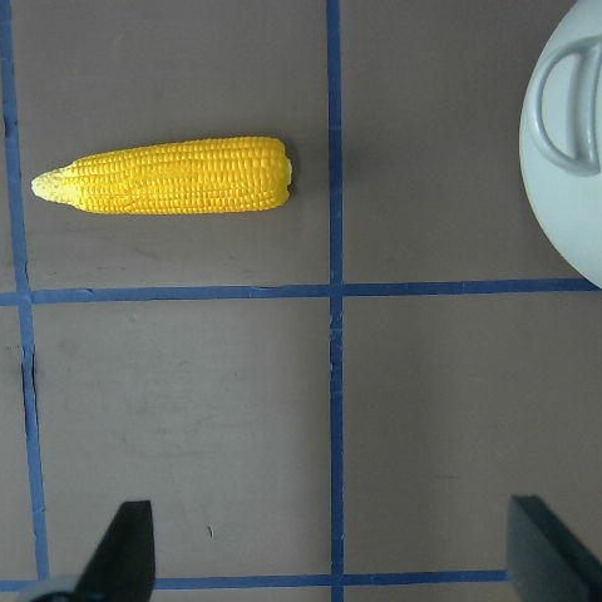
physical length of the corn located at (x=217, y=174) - 18.2 centimetres
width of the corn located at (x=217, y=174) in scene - 4.6 centimetres
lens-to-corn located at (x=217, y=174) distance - 39.3 centimetres
